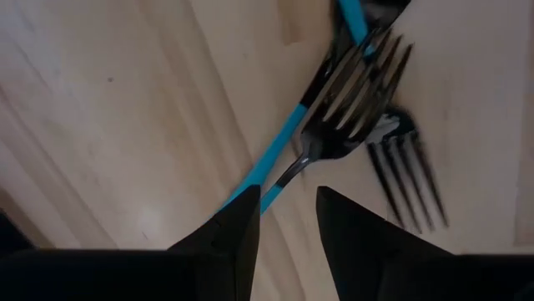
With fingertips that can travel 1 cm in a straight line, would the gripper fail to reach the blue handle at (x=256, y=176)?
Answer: yes
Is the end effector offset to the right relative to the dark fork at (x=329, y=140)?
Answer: no
